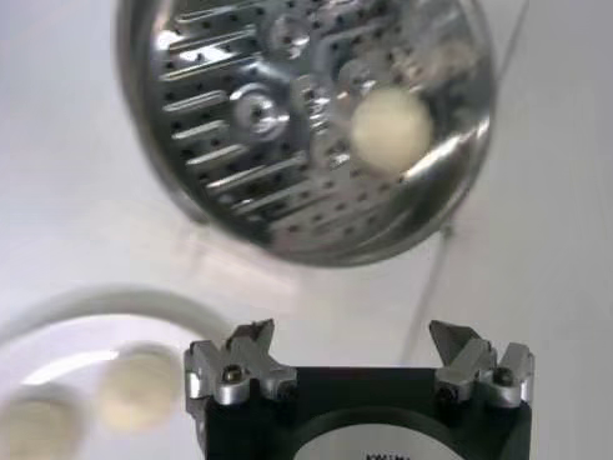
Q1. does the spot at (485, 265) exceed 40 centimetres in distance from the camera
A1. Yes.

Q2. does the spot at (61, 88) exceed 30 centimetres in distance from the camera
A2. Yes.

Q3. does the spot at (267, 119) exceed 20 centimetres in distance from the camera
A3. Yes.

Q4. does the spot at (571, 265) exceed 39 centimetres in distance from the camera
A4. Yes.

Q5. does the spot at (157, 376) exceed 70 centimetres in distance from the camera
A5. No.

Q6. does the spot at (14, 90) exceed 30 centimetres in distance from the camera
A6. Yes.

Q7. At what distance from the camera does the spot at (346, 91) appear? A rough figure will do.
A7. It's roughly 38 centimetres from the lens.

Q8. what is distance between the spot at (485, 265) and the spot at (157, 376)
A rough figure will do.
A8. 46 centimetres or so.

